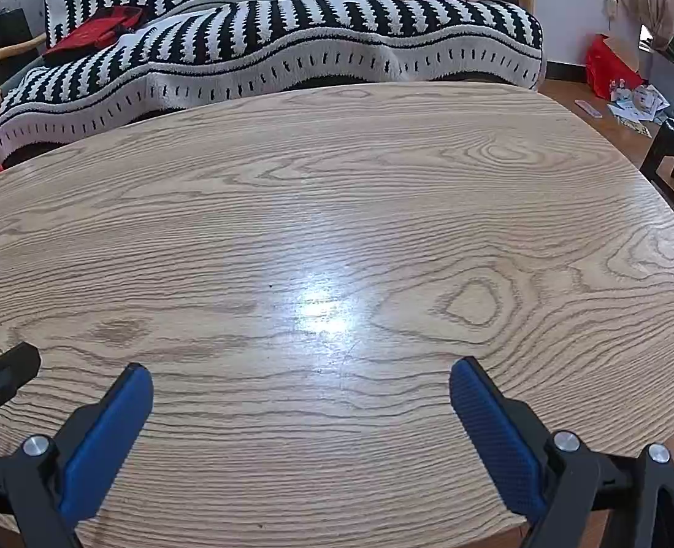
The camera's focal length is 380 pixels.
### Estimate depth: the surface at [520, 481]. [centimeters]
About 6.8 cm.

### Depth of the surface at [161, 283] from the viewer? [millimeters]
Approximately 277 mm.

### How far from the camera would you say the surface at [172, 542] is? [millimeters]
Estimated at 156 mm.

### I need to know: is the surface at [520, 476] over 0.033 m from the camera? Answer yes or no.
Yes

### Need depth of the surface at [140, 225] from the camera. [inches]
The camera is 12.8 in from the surface at [140, 225].

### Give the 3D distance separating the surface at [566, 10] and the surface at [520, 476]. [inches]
Approximately 85.9 in.

